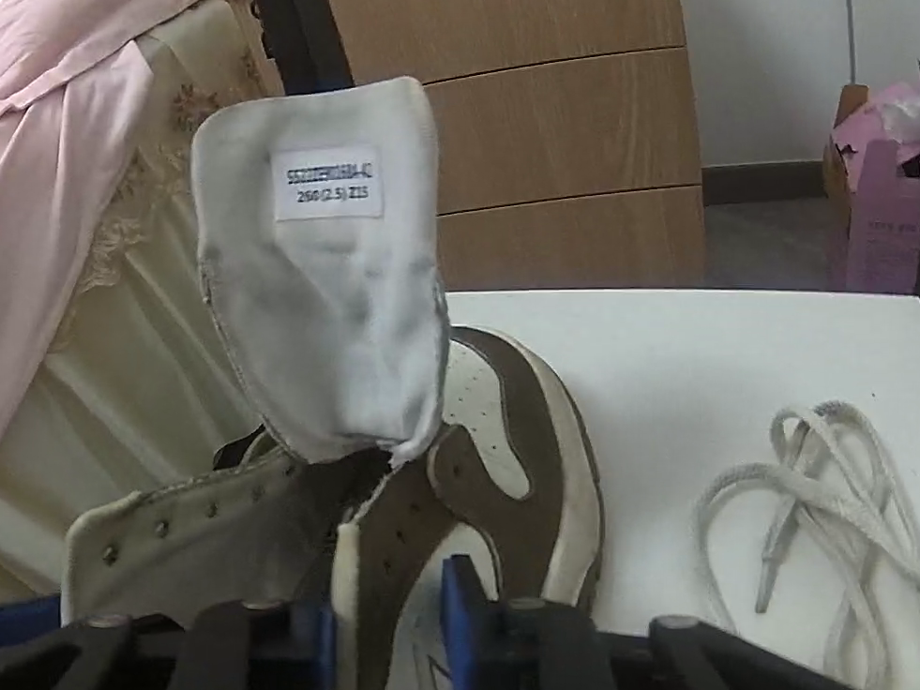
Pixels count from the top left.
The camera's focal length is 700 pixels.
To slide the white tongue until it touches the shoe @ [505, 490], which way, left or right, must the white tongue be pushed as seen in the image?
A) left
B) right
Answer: B) right
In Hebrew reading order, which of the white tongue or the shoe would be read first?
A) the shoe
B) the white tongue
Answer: A) the shoe
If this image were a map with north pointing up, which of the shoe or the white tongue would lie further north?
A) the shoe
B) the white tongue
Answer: B) the white tongue
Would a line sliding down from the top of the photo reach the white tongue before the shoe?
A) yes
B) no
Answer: A) yes
